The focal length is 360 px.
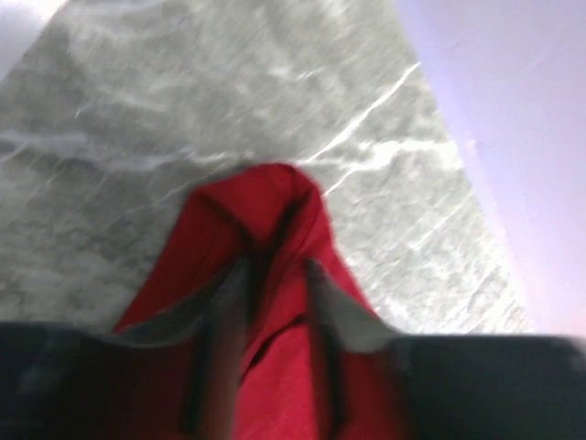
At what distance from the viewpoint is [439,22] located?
0.519 ft

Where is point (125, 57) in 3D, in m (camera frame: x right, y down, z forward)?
(-0.049, -0.048, 0.104)

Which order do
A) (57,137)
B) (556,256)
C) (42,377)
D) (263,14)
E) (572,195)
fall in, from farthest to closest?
(556,256)
(572,195)
(263,14)
(57,137)
(42,377)

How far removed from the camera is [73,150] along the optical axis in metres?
0.104

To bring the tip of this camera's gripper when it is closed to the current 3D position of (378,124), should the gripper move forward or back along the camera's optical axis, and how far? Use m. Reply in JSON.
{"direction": "forward", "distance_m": 0.026}

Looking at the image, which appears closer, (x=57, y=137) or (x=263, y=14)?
(x=57, y=137)

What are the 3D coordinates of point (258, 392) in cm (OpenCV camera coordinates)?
(-1.6, 8.4, 17.5)

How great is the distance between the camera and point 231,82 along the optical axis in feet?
0.410

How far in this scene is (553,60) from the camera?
139 millimetres

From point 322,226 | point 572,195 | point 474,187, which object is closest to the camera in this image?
point 322,226

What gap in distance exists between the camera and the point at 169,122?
117 mm

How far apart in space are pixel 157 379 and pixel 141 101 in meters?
0.089

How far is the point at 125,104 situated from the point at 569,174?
215mm

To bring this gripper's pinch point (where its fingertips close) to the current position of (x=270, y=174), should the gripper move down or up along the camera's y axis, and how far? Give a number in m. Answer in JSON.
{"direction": "up", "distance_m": 0.035}

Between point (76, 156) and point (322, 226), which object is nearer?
point (76, 156)

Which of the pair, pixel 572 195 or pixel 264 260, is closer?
pixel 264 260

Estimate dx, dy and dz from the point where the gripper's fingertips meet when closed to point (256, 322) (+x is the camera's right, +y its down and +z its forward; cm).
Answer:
(-0.9, 2.6, 0.8)

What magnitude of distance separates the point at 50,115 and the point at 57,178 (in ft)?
0.058

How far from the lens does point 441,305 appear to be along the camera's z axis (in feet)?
0.950

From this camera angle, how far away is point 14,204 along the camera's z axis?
0.328 ft

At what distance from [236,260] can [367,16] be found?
11.5cm

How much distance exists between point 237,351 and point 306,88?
0.334 ft

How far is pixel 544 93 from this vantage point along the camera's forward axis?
0.510ft

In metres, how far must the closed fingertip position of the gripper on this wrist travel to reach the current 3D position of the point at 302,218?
0.024

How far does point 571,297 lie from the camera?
330 mm

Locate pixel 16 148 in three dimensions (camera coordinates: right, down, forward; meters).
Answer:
(-0.075, -0.020, 0.096)
